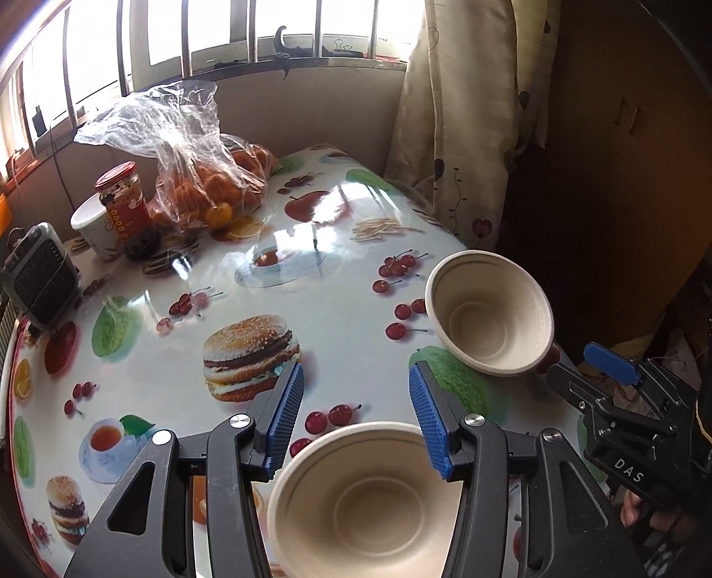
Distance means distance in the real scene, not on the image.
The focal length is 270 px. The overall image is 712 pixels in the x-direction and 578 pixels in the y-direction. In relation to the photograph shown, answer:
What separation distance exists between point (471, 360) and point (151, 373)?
0.29m

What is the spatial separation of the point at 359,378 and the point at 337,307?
0.08 m

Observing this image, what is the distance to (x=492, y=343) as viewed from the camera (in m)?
0.25

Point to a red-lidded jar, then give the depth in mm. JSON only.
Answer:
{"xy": [127, 205], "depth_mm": 244}

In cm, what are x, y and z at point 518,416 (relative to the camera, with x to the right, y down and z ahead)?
(15.2, 11.0, 20.3)

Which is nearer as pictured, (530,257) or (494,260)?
(494,260)

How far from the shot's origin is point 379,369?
23.5cm

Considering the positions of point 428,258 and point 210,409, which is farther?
point 428,258

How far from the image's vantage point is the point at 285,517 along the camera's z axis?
0.401ft

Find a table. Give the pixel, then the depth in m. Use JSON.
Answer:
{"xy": [338, 311], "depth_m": 0.272}

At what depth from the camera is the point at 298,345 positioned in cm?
24.5

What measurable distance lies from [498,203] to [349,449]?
502 mm

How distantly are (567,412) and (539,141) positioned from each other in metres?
0.83

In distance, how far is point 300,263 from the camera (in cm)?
31.1

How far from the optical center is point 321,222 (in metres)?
0.36

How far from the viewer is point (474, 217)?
0.49 m

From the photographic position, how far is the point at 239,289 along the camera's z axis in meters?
0.28

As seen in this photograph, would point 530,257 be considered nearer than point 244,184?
No

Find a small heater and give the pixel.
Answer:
(40, 276)

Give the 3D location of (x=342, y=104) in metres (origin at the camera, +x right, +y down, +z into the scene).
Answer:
(-0.027, -0.448, 0.515)
